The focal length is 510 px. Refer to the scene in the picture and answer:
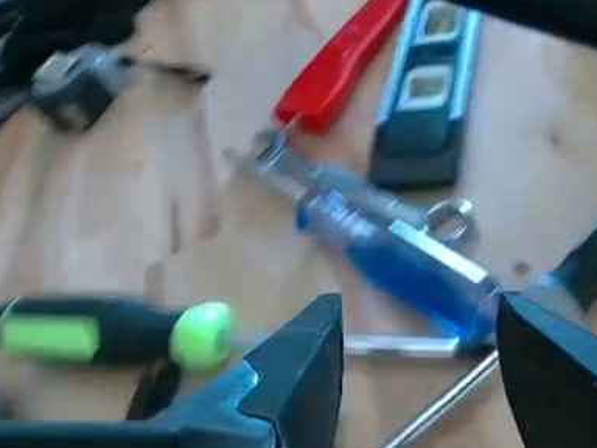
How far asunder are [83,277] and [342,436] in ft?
0.550

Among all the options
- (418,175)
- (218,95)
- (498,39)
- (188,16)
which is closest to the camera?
(418,175)

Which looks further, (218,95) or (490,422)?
(218,95)

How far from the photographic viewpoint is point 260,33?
1.208 feet

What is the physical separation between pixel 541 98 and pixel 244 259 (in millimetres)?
156

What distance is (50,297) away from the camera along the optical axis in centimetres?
22.5

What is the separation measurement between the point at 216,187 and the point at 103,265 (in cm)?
6.8

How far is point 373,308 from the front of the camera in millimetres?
190

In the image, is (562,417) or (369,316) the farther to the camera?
(369,316)

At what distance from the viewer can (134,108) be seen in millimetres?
367

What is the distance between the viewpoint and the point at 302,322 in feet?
0.294

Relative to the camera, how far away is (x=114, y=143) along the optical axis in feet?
1.136

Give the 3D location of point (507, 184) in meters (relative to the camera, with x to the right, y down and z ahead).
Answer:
(0.087, -0.017, 0.200)

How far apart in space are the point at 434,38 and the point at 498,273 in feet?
0.470

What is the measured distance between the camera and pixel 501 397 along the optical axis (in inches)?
5.94

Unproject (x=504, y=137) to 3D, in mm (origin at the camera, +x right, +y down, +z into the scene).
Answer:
(93, -39, 216)

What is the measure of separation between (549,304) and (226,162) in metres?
0.192

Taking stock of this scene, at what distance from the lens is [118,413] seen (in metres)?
0.209

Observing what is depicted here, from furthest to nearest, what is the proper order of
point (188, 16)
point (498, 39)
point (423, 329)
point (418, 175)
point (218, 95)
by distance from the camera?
1. point (188, 16)
2. point (218, 95)
3. point (498, 39)
4. point (418, 175)
5. point (423, 329)

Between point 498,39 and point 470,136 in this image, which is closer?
point 470,136

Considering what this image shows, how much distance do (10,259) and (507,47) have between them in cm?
29.8

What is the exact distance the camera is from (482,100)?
0.776 ft

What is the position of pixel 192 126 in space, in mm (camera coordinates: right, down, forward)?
(-63, -60, 322)
